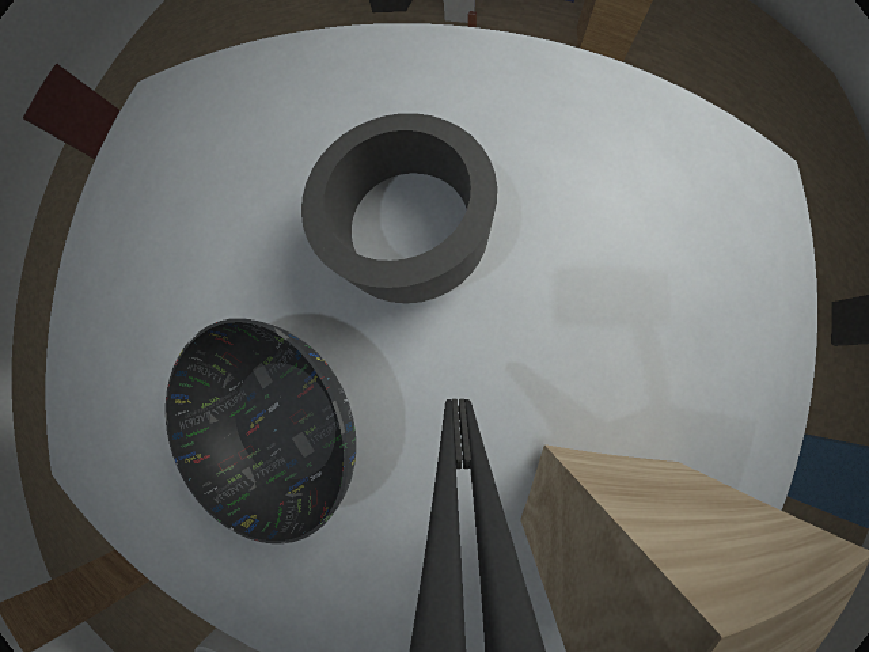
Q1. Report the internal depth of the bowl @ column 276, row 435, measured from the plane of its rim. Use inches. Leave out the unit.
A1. 1.9

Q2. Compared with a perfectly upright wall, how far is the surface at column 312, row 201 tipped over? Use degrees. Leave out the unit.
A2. 90

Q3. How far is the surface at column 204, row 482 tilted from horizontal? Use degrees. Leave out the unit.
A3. 82

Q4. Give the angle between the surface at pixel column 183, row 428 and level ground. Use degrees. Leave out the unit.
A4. 82

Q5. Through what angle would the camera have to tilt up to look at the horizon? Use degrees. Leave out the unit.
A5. 84

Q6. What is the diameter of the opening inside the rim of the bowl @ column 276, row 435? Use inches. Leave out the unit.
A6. 4.9

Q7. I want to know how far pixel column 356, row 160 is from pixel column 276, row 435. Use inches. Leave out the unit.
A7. 7.1

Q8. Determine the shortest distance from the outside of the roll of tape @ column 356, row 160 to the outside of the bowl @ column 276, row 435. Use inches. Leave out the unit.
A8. 1.5

